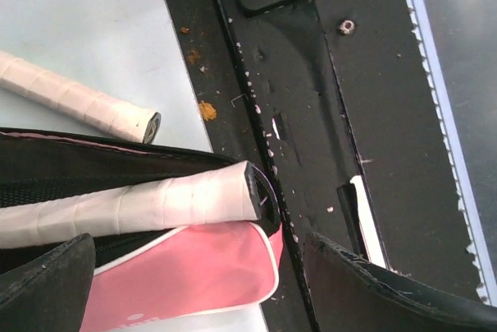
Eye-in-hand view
Right now, the white-wrapped racket handle at (207, 197) is 3.5 cm from the gripper tips.
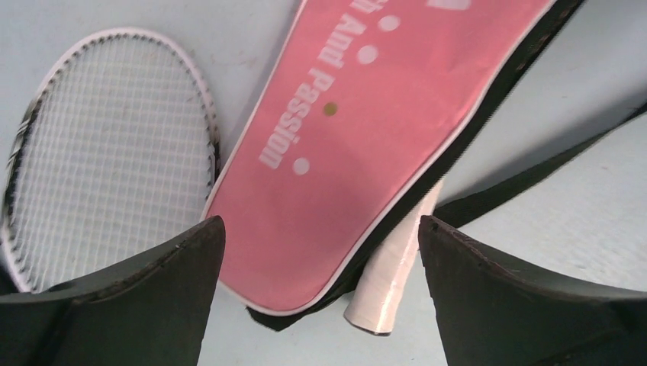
Right now, the racket handle is 7.5 cm from the gripper tips.
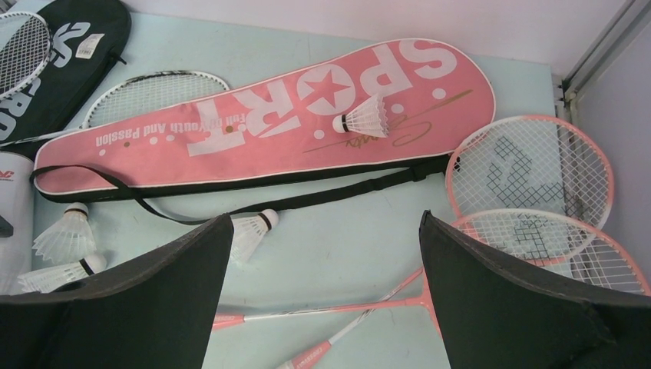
Right now, the white shuttlecock at (365, 121) is 33.4 cm from the gripper tips.
